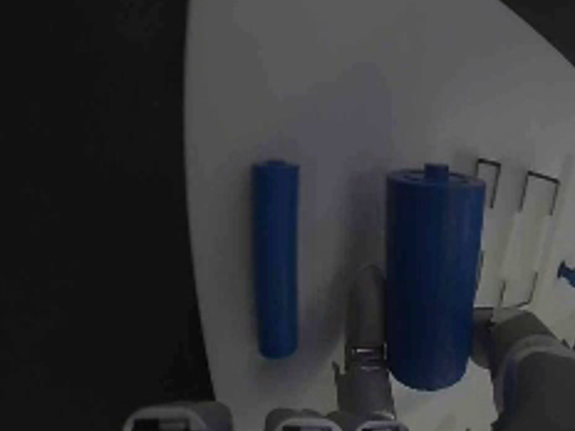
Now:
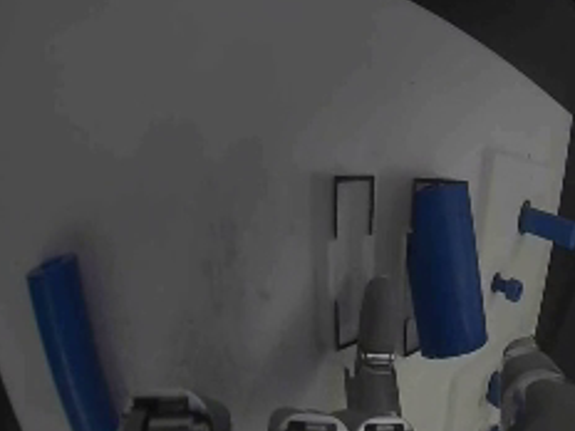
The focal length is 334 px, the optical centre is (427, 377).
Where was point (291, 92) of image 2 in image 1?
[445, 82]
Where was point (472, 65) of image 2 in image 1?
[563, 82]
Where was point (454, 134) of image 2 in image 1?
[546, 138]
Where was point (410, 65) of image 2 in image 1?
[522, 77]
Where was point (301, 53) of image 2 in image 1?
[454, 53]
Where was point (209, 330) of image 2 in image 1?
[363, 255]
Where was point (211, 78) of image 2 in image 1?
[395, 55]
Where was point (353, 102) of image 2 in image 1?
[483, 100]
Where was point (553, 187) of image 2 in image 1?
out of view
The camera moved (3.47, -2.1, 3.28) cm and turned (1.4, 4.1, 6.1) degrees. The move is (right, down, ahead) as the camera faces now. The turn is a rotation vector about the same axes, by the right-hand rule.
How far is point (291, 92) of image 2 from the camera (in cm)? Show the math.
In image 1: (445, 82)
Lens distortion: too large to triangulate
Depth ≈ 9.3 cm
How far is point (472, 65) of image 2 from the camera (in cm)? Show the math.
In image 1: (563, 82)
Lens distortion: too large to triangulate
Depth ≈ 15.2 cm
